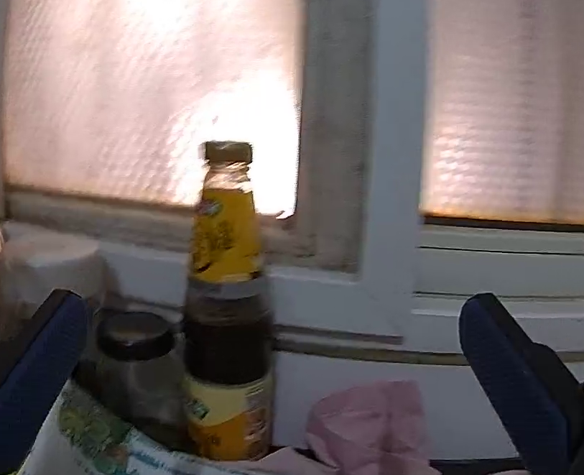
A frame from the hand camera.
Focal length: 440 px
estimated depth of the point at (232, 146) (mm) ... 242
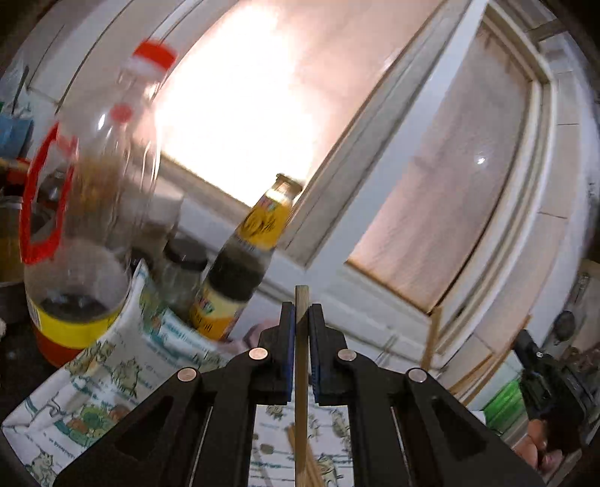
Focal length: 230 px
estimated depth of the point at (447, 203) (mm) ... 399
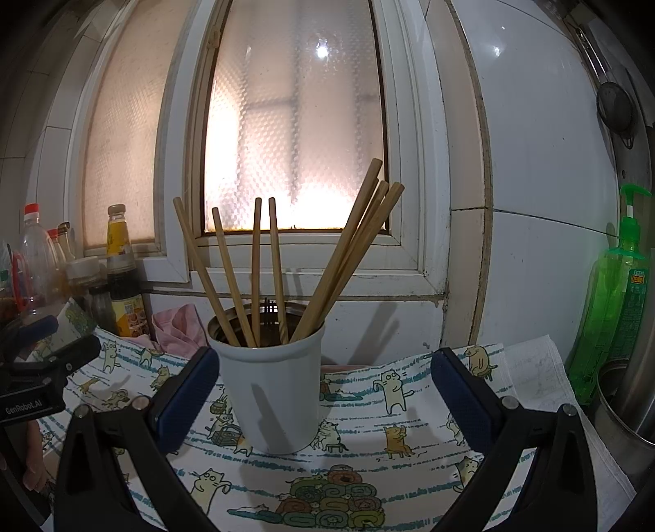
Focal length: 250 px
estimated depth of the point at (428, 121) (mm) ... 264
